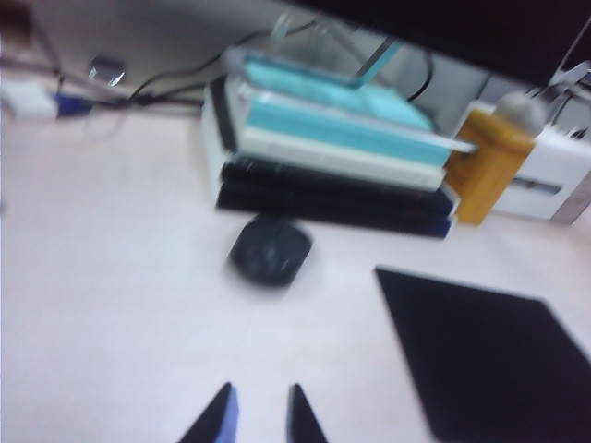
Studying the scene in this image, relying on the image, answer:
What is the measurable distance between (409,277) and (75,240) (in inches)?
11.77

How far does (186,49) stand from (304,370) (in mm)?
263

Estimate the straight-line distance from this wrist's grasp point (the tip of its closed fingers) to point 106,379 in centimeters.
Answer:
18.3

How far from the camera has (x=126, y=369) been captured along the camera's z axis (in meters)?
0.247

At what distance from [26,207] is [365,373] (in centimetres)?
28.3

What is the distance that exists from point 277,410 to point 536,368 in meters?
0.252

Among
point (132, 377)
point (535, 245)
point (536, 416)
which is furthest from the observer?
point (535, 245)

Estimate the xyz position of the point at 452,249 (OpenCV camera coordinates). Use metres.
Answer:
(0.176, 0.032, 0.498)

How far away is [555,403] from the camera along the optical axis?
347mm

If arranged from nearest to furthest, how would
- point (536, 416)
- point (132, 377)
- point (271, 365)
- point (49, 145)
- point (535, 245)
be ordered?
point (132, 377) → point (271, 365) → point (536, 416) → point (49, 145) → point (535, 245)

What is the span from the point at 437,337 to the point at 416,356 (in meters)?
0.038

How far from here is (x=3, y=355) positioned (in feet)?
0.750

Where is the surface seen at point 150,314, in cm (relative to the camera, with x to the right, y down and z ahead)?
(-10.3, 6.2, 28.2)

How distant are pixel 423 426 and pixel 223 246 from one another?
205mm

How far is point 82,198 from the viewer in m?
0.348

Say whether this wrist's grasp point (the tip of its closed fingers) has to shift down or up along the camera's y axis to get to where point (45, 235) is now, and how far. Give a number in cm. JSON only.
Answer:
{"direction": "up", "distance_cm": 2.8}

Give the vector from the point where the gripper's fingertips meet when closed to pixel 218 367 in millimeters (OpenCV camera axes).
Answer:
(-45, 55, 173)

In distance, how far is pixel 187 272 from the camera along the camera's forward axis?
1.062 feet

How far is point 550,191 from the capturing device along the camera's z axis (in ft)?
2.170

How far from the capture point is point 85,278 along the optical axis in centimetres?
28.7

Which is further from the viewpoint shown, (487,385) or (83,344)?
(487,385)

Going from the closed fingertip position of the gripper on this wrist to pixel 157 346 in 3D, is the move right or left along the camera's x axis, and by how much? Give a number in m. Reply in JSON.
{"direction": "left", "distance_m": 0.083}

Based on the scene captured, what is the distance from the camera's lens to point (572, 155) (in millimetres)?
623

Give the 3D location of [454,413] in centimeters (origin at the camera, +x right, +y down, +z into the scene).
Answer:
(10.8, 13.7, 30.2)

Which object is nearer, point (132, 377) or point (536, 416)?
point (132, 377)

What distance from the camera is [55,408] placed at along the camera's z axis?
0.217 meters

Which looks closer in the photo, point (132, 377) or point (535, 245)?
point (132, 377)
